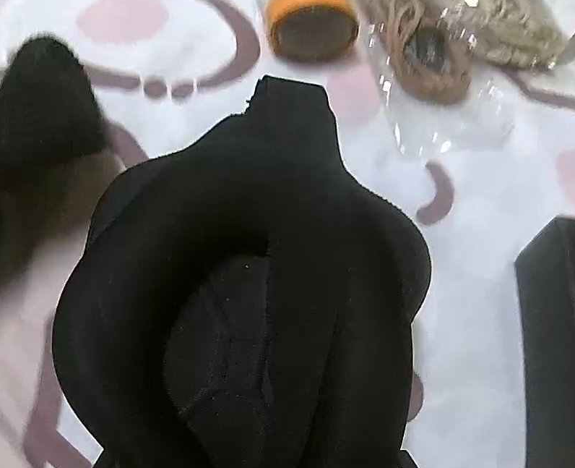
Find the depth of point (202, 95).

20.1 centimetres

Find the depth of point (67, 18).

22.4 centimetres

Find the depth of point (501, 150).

18.7 centimetres

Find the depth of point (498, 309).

15.8 centimetres

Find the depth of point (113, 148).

19.0 centimetres

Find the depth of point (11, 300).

16.1 centimetres

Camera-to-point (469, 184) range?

18.0 centimetres

